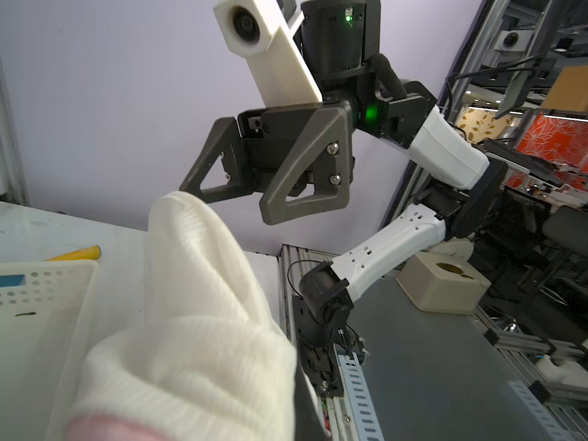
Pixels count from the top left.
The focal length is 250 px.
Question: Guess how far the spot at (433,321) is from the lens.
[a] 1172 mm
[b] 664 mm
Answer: b

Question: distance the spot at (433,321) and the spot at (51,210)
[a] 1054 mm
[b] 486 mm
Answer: a

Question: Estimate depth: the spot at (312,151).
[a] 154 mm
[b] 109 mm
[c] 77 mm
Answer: a

